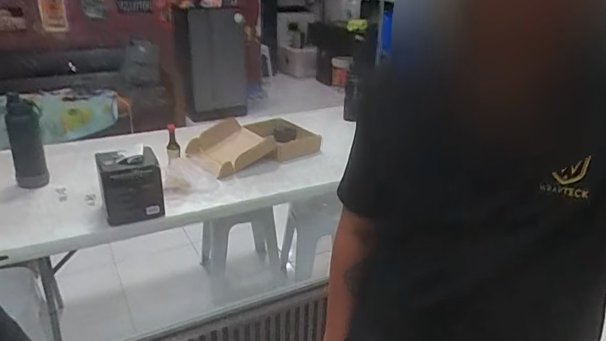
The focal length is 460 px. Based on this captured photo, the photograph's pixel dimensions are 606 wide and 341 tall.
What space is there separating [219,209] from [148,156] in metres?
0.271

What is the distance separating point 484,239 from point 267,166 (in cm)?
109.6

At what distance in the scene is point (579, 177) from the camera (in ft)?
1.543

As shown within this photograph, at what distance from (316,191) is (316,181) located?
73mm

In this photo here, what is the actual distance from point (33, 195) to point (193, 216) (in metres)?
0.517

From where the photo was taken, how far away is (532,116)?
0.550m

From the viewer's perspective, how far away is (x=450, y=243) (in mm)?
595

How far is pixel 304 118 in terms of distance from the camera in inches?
77.14

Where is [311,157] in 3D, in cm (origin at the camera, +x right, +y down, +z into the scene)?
(3.1, -5.1, 177.2)

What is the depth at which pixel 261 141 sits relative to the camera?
70.65 inches

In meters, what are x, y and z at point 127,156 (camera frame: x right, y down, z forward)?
(-0.503, -0.041, 1.313)

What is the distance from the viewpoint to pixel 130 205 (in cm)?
127.6

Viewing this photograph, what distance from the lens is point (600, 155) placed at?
0.504 m

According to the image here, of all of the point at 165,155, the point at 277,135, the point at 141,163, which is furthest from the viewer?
the point at 277,135

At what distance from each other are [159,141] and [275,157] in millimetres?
448

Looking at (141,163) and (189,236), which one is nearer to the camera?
(141,163)

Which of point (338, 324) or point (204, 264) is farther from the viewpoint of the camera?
point (204, 264)

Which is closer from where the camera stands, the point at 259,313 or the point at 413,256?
the point at 413,256

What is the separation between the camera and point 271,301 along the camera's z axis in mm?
1684

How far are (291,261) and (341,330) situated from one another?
5.520ft

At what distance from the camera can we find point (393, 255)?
26.66 inches

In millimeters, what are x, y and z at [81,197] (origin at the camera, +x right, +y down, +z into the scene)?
(-706, 85, 1464)

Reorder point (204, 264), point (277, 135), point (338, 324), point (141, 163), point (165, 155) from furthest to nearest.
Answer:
1. point (204, 264)
2. point (277, 135)
3. point (165, 155)
4. point (141, 163)
5. point (338, 324)
